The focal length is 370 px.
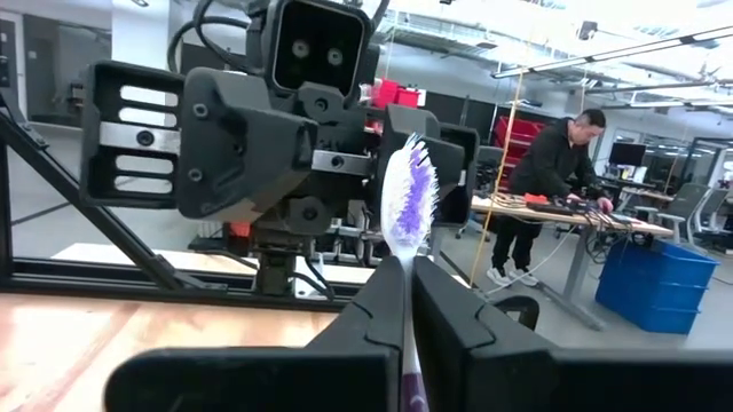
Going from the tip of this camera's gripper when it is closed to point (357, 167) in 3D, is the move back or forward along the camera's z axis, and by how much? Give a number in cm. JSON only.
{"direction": "forward", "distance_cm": 8.0}

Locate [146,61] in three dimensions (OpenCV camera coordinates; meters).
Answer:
(-2.714, -1.780, 4.457)

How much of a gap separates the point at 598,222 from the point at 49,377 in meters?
2.742

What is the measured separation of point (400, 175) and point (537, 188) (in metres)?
2.863

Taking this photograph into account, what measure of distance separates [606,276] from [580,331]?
2.534 ft

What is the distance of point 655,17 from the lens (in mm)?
3986

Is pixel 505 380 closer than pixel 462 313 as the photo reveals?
Yes

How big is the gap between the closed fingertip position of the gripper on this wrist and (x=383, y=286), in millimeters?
27

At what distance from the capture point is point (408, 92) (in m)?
2.110

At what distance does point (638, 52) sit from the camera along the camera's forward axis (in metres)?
4.275

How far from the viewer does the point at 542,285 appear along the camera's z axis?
123.13 inches

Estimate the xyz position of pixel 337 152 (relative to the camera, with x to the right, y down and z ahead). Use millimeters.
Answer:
(-16, -28, 190)

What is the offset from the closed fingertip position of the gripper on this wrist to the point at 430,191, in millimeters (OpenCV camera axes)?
(9, -23, 7)

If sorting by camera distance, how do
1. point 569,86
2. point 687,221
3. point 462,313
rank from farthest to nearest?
point 569,86 > point 687,221 > point 462,313

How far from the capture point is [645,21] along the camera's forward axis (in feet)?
13.244

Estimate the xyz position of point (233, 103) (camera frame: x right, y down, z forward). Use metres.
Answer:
(-0.051, -0.039, 0.138)

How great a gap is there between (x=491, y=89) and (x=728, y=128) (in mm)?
3126

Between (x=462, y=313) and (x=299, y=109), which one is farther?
(x=299, y=109)

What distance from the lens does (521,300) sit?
630mm

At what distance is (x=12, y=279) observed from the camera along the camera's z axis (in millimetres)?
479

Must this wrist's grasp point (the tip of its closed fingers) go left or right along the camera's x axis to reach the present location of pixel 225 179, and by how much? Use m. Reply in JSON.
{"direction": "left", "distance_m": 0.068}

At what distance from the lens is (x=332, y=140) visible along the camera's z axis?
19.1 centimetres

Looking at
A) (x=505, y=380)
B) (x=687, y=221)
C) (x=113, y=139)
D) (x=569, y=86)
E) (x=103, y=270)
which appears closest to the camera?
(x=505, y=380)

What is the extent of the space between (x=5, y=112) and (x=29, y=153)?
0.167ft

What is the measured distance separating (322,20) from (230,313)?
44.8 centimetres

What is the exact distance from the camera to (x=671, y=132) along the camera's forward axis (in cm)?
490.9

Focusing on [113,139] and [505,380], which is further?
[113,139]
